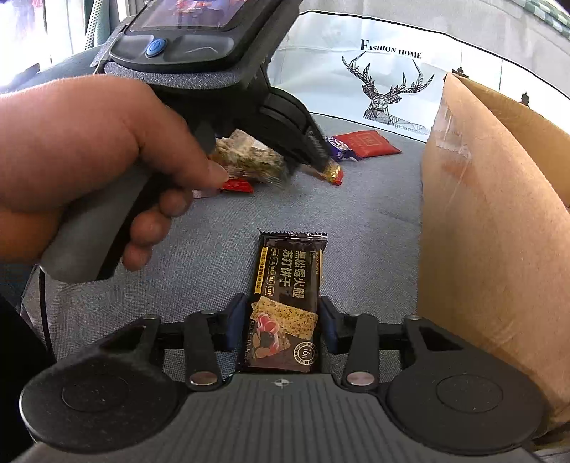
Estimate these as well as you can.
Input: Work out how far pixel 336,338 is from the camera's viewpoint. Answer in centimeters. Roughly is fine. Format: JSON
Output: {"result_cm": 9}
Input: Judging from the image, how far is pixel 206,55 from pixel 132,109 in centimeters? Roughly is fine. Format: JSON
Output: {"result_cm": 4}
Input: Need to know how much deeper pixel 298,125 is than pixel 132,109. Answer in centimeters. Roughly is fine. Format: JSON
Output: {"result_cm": 8}
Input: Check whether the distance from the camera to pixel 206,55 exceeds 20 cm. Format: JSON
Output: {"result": false}
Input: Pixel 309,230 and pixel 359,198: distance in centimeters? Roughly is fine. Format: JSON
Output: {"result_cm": 7}
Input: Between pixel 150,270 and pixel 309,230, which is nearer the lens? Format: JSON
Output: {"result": "pixel 150,270"}
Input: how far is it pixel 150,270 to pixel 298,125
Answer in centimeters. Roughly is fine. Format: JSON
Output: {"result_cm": 15}
